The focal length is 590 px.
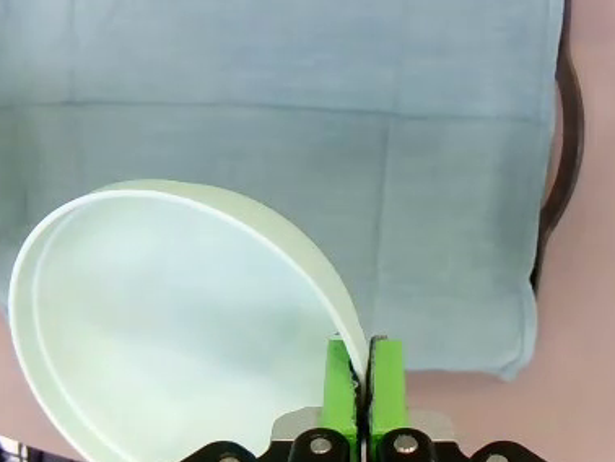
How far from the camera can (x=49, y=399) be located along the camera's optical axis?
17.4cm

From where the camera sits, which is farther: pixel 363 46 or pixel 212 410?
pixel 363 46

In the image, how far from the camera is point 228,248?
159mm

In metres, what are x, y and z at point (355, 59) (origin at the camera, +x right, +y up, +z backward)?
(0.029, 0.105, -0.352)

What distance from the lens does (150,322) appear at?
17.7 centimetres

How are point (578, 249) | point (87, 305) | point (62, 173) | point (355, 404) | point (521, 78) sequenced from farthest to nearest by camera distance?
1. point (62, 173)
2. point (578, 249)
3. point (521, 78)
4. point (87, 305)
5. point (355, 404)

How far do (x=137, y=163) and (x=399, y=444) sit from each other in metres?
0.327

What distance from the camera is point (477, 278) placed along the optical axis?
371mm

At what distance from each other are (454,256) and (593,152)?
11.3 centimetres

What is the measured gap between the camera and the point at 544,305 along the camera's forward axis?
1.235ft

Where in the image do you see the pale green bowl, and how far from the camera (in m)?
(179, 327), 0.177 m

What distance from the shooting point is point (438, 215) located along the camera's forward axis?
36.6 centimetres

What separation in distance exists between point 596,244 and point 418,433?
305mm

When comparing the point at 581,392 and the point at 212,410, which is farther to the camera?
the point at 581,392

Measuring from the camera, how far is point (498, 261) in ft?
1.198

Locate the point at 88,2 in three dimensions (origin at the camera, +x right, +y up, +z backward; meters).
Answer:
(-0.153, 0.155, -0.370)

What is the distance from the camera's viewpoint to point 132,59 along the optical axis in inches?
14.73

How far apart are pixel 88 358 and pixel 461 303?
259mm
